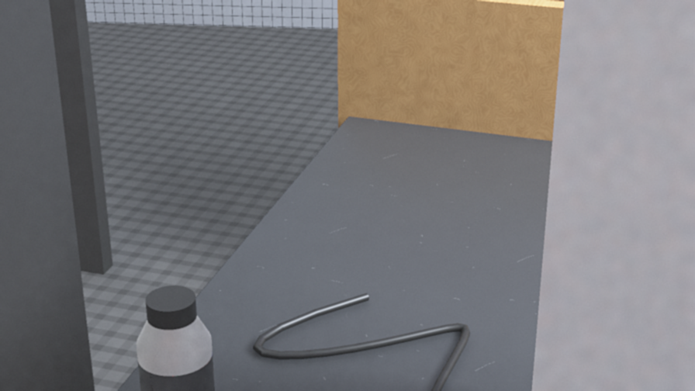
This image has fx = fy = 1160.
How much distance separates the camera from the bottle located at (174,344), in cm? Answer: 69.0
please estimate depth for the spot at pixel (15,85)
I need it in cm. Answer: 125.1
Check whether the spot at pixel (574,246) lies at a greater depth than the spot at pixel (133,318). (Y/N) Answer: N
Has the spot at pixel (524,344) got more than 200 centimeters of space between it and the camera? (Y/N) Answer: N
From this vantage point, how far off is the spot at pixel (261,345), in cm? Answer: 82.0
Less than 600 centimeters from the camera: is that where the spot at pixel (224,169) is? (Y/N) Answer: Y
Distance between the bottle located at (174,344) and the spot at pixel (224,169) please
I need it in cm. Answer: 224.5
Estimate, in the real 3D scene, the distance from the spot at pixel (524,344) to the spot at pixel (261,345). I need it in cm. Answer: 18.8
